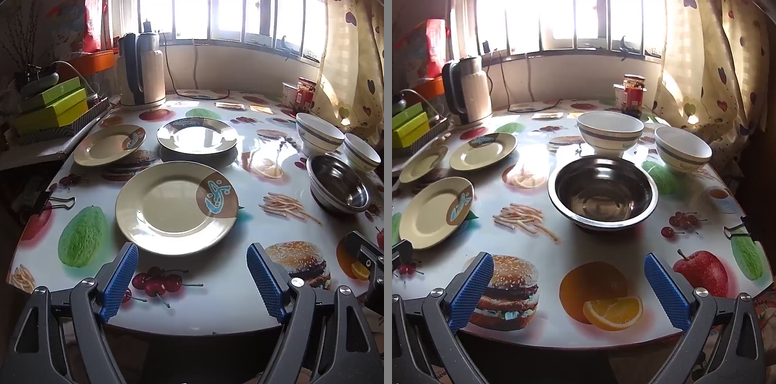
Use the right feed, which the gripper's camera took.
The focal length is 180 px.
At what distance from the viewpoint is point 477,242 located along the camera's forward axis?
0.185 m

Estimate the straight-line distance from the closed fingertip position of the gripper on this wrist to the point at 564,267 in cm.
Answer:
5.6

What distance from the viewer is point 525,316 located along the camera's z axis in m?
0.129

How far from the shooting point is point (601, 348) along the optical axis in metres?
0.111

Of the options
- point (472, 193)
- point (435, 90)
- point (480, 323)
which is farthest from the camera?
point (435, 90)

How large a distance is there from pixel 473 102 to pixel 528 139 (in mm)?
273

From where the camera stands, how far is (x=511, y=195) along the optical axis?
248 mm

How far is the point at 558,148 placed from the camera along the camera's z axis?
351 mm

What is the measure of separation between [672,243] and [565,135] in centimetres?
31.3

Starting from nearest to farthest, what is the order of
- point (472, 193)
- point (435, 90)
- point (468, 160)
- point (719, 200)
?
1. point (472, 193)
2. point (719, 200)
3. point (468, 160)
4. point (435, 90)

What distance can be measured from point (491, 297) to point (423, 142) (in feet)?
1.934

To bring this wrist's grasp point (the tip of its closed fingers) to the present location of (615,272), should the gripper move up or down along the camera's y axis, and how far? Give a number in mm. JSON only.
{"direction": "down", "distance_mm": 37}

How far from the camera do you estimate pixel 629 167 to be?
0.242 meters

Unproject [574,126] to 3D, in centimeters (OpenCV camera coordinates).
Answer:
(-2.1, -16.9, 44.5)

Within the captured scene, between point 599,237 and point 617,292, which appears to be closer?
point 617,292

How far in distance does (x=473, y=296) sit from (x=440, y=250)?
160 mm

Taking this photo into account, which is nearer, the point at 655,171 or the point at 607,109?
the point at 655,171

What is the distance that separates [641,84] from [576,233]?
0.472 m

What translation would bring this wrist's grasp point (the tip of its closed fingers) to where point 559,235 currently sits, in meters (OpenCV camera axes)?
(-0.017, 0.006, 0.075)

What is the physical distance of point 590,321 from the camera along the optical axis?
0.130 meters

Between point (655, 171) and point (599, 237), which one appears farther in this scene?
point (655, 171)

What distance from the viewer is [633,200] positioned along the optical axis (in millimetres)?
227

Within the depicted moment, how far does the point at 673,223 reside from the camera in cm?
21.7

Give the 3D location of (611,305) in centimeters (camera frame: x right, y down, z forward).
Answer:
(2.7, 10.3, 14.2)

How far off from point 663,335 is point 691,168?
0.784 ft

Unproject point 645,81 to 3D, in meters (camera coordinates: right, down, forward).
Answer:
(0.276, -0.482, 0.651)

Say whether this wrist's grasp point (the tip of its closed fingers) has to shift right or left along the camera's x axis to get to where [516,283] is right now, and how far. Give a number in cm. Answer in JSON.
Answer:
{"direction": "left", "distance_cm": 5.5}
